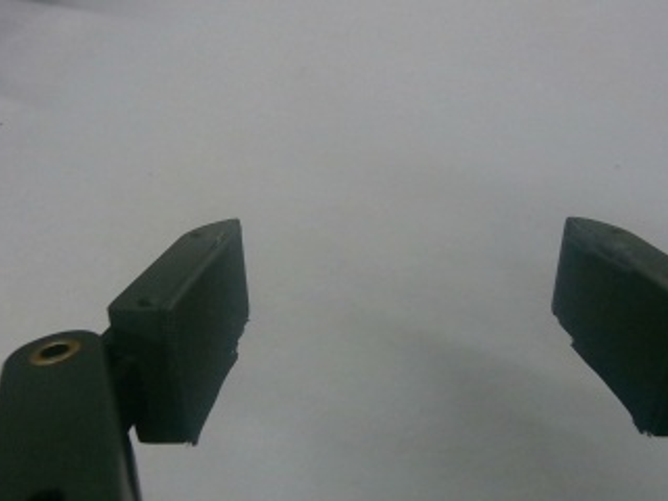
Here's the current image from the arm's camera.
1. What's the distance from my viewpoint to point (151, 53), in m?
0.233m.
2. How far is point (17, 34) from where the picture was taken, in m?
0.252m.
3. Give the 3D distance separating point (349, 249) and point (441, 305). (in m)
0.038m.
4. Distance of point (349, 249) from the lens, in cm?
16.1cm.
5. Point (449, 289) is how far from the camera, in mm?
149mm.
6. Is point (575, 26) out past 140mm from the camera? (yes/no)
Yes.
